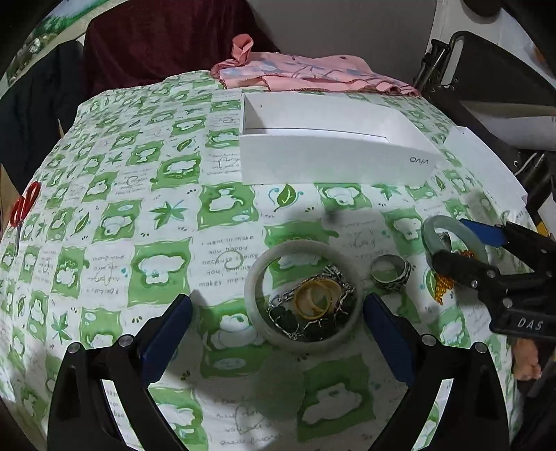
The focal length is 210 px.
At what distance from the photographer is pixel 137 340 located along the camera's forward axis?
0.064 meters

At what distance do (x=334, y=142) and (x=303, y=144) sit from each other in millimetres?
22

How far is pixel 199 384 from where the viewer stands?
0.086 metres

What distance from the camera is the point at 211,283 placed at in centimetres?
11.9

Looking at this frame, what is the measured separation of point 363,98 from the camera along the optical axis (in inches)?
12.65

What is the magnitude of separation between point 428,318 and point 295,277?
0.321 feet

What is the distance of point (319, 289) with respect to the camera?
12.1 centimetres

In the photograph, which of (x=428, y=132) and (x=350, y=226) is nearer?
(x=350, y=226)

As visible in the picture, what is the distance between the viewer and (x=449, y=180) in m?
0.203

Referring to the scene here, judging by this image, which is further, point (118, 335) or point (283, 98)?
point (283, 98)

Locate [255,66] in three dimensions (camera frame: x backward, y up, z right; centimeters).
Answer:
(-34.8, 36.3, -5.0)

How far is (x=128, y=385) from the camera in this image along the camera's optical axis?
4.0 cm

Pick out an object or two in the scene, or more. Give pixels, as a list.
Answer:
- whitish bangle (255,274)

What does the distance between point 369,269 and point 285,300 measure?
60 millimetres

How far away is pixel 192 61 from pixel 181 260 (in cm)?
51.9

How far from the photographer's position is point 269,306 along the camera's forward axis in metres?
0.115

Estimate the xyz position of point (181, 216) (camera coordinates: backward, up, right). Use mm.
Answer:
(-145, 15, -72)

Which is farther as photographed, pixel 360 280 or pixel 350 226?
pixel 350 226
